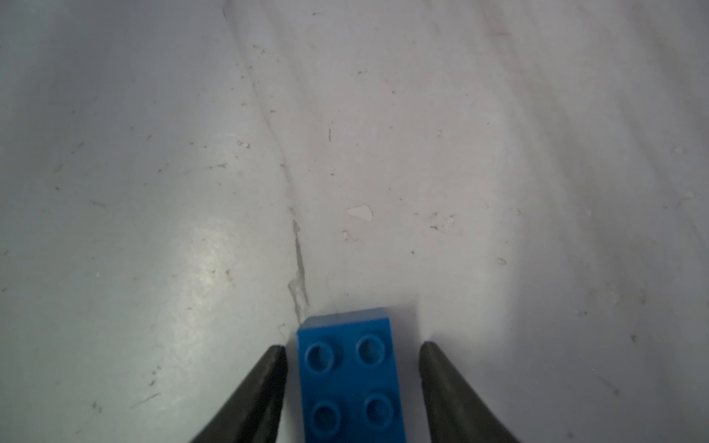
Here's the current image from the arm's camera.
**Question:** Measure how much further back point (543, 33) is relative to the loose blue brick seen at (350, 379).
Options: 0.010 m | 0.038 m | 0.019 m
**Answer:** 0.038 m

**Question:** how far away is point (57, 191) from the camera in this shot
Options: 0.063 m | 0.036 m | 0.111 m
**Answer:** 0.111 m

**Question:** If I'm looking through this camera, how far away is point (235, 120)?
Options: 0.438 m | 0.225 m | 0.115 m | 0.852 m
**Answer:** 0.115 m

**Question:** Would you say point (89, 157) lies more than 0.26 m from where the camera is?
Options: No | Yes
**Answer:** No

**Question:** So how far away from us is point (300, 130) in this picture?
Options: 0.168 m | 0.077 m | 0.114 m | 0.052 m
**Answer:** 0.114 m

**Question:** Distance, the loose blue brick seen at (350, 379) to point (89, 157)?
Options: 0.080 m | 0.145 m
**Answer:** 0.145 m

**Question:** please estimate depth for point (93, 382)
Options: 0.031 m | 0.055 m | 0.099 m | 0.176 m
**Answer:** 0.099 m

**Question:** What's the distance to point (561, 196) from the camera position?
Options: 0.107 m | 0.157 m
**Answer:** 0.107 m

